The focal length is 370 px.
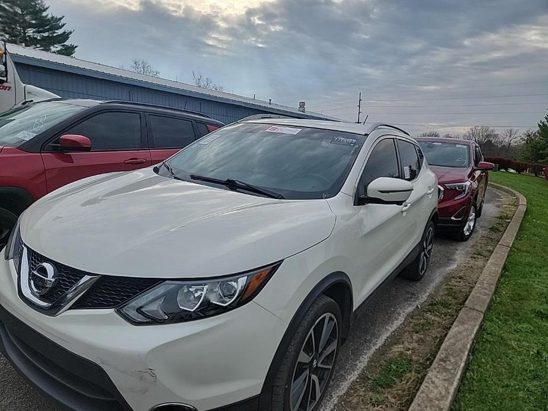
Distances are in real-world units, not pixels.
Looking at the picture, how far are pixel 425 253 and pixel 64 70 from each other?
35.7 ft

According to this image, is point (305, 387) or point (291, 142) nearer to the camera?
point (305, 387)

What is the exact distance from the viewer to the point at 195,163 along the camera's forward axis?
3035 mm

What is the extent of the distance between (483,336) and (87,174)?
13.6 feet

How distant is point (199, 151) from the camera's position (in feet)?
10.6

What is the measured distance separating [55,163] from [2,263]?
6.10 feet

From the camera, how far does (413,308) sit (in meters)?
3.84

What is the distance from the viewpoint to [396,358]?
291cm

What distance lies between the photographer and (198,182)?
2654mm

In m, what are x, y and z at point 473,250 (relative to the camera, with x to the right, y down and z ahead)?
(3.24, 0.73, 6.00)

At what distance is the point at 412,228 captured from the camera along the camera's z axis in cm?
370

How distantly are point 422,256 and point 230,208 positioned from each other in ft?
10.2

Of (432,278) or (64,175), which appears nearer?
(64,175)

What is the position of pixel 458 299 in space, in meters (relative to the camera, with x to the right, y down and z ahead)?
(2.04, 1.04, 4.07)

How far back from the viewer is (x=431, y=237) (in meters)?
4.63

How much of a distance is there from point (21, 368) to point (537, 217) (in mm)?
9832

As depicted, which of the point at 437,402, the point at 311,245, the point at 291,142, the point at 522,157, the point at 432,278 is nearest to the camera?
the point at 311,245

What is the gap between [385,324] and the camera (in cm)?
345

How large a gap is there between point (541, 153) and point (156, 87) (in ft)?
120

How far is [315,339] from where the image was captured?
2.05 metres

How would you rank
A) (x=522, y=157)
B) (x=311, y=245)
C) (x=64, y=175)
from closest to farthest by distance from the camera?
1. (x=311, y=245)
2. (x=64, y=175)
3. (x=522, y=157)

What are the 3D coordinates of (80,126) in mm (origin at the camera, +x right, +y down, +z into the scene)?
(-2111, -862, 4016)

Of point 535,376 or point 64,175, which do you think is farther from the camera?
point 64,175
